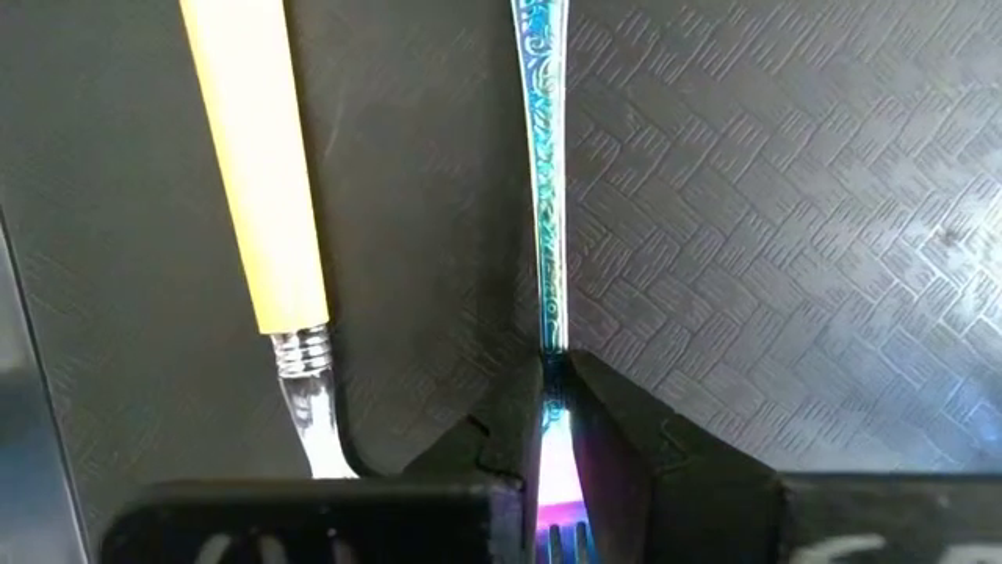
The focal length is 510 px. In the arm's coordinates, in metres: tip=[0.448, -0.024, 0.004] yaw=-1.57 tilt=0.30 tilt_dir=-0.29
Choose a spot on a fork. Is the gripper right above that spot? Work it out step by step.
Fork: at (542, 190)
Going straight down, the gripper lands at: (555, 367)
Offset right in the picture ≈ -0.004 m
Offset up in the picture ≈ 0.038 m
Picture right, in the arm's axes = (cos(yaw), sin(yaw)) = (cos(-1.57), sin(-1.57)) = (0.001, -1.000)
Picture up, in the arm's axes = (-sin(yaw), cos(yaw)) = (1.000, 0.001)
Move = offset right * picture right + offset up * picture up = -0.004 * (0.001, -1.000) + 0.038 * (1.000, 0.001) = (0.038, 0.004) m
New position = tip + move = (0.448, -0.024) + (0.038, 0.004) = (0.486, -0.020) m
Length of the move = sqrt(0.038^2 + 0.004^2) = 0.038 m
Lined up (within 0.02 m)? 0.038 >= 0.02, so no
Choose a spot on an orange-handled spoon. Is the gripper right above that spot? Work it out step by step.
Orange-handled spoon: at (257, 171)
Going straight down, the gripper lands at: (555, 367)
Offset right in the picture ≈ -0.058 m
Offset up in the picture ≈ 0.040 m
Picture right, in the arm's axes = (cos(yaw), sin(yaw)) = (cos(-1.57), sin(-1.57)) = (0.001, -1.000)
Picture up, in the arm's axes = (-sin(yaw), cos(yaw)) = (1.000, 0.001)
Move = offset right * picture right + offset up * picture up = -0.058 * (0.001, -1.000) + 0.040 * (1.000, 0.001) = (0.040, 0.058) m
New position = tip + move = (0.448, -0.024) + (0.040, 0.058) = (0.488, 0.034) m
Length of the move = sqrt(0.040^2 + 0.058^2) = 0.070 m
Lined up (within 0.02 m)? 0.070 >= 0.02, so no
